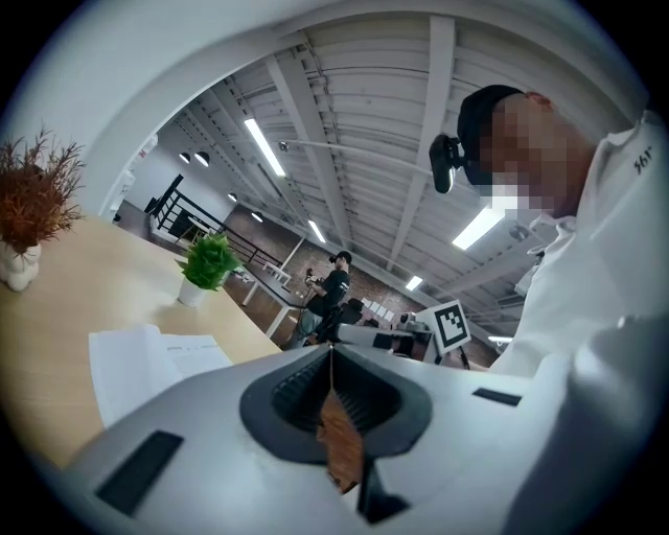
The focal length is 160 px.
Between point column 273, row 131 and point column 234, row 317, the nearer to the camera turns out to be point column 234, row 317.
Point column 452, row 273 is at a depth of 3.19 metres.
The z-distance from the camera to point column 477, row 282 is 2.44 metres.
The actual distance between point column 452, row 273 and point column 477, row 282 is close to 0.76 metres.
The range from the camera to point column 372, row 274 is 4.73 metres.
